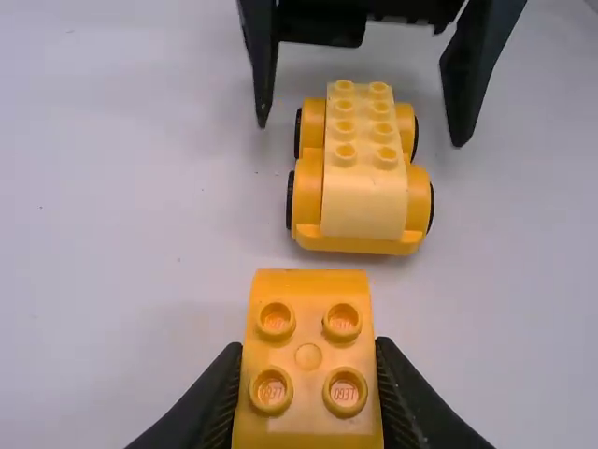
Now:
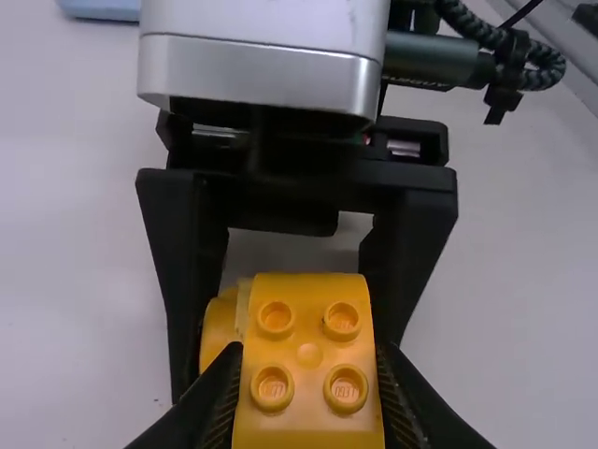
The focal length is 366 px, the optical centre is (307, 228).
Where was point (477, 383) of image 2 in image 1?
[492, 178]
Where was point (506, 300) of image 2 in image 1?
[516, 135]
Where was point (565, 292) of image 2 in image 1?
[564, 132]
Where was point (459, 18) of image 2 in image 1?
moved
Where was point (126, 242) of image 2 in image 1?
[221, 98]
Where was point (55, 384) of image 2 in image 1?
[190, 169]
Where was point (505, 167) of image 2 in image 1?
[519, 57]
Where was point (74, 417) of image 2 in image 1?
[206, 184]
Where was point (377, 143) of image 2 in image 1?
out of view
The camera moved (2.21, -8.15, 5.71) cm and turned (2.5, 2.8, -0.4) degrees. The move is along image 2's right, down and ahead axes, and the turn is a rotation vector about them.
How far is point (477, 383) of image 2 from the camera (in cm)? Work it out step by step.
Match in image 1: (492, 178)
Lens distortion: small
Without the rotation = (492, 178) rotated by (-2.5, -2.8, 0.4) degrees = (470, 196)
Shift in y = 196 - 383 = -187 px
Pixels from centre = 196 - 228 = -32 px
Depth = (focal length × move down - pixels from centre × move ahead) / shift = (366 × (-8.15) - (-32) × 5.71) / (-187) = (-2982.9 - (-182.72)) / (-187) = -2800.18 / (-187) = 15.0 cm
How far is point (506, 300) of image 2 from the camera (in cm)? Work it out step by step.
Match in image 1: (516, 135)
Lens distortion: small
Without the rotation = (516, 135) rotated by (-2.5, -2.8, 0.4) degrees = (492, 155)
Shift in y = 155 - 300 = -145 px
Pixels from centre = 155 - 228 = -73 px
Depth = (focal length × move down - pixels from centre × move ahead) / shift = (366 × (-8.15) - (-73) × 5.71) / (-145) = (-2982.9 - (-416.83)) / (-145) = -2566.07 / (-145) = 17.7 cm
